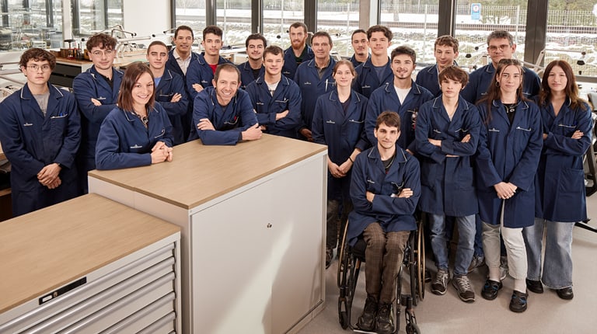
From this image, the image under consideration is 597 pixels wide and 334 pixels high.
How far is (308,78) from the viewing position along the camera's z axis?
14.7ft

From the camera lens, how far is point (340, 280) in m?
3.71

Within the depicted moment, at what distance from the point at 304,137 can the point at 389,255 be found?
5.08 ft

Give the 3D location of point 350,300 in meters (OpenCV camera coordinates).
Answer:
(0.29, 0.74, 3.14)

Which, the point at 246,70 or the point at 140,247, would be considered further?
the point at 246,70

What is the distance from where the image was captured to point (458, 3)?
6570 millimetres

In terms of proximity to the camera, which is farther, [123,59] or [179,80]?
[123,59]

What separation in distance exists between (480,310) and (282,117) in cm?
185

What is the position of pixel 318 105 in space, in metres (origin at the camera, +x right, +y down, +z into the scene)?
(0.14, -0.43, 3.91)

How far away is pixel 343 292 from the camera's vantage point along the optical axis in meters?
3.16

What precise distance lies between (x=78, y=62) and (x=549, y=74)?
570 centimetres

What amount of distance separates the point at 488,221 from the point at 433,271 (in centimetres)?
61

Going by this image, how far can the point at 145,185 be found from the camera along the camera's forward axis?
2490 millimetres

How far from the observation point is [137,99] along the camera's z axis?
2.90 meters

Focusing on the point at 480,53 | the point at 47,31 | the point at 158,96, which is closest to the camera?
the point at 158,96

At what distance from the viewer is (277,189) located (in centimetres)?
283

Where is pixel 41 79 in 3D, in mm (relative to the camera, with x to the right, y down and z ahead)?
(-1557, -530, 3441)

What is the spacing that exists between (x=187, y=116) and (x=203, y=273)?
245 centimetres

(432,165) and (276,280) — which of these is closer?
(276,280)

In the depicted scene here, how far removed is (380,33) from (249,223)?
225 centimetres

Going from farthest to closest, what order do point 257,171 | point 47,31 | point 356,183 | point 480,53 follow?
point 47,31 > point 480,53 > point 356,183 > point 257,171

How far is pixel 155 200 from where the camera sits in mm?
2377

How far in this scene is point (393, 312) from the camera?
3398mm
